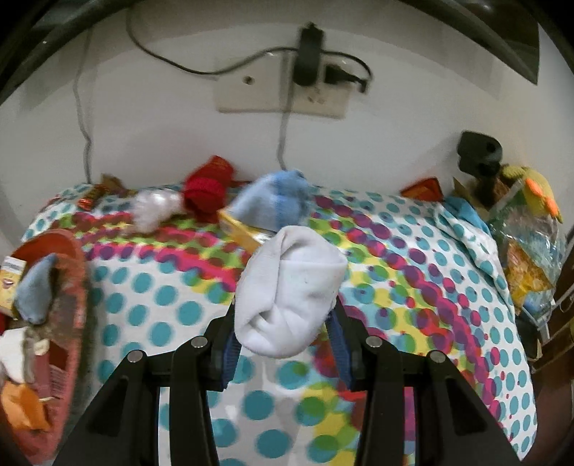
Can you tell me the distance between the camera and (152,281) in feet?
0.647

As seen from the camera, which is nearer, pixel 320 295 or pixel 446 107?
pixel 320 295

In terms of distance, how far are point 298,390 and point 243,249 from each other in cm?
15.4

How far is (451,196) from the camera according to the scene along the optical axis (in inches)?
13.71

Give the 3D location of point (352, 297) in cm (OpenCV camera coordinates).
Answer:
(6.4, 6.2, 20.3)

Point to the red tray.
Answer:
(75, 272)

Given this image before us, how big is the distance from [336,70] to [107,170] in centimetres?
40.4

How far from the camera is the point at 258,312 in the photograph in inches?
3.19

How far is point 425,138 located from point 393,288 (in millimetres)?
248

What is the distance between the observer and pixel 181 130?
27.4 centimetres

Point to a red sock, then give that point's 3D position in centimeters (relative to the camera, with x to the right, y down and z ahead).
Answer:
(209,189), at (-8.9, -5.1, 24.3)

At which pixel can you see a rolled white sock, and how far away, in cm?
(288, 290), 8.7 cm

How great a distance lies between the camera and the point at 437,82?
21.6cm

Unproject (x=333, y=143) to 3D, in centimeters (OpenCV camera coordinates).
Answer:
(6.6, -13.0, 29.9)

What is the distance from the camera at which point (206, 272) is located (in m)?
0.213

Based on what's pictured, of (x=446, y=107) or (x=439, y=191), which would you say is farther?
(x=439, y=191)

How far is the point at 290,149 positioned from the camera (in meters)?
0.307

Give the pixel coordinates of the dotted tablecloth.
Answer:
(171, 286)

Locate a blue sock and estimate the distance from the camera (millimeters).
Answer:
(276, 199), 188 millimeters

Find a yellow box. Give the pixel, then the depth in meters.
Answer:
[243, 229], 0.220 meters

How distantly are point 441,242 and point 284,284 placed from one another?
297mm

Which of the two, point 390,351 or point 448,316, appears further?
point 448,316

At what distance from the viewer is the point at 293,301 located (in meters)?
0.086
